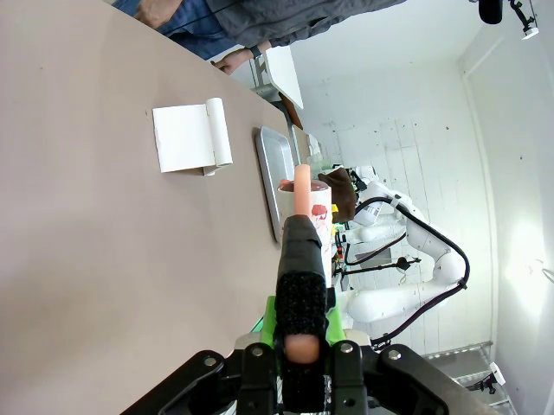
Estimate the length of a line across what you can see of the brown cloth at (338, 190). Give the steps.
Physical size ≈ 15.2 cm
Edges: (332, 172), (348, 219)
Apparent size = √((348 − 332)² + (219 − 172)²) = 50 px
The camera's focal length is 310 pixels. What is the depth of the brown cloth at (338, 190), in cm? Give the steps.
Distance from the camera = focal length × physical size / apparent size = 310 × 15.2 / 50 = 94.2 cm
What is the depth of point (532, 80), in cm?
175.1
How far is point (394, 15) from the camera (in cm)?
231.5
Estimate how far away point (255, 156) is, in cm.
84.0
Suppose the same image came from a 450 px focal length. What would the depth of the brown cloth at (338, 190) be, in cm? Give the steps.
Distance from the camera = focal length × physical size / apparent size = 450 × 15.2 / 50 = 136.8 cm
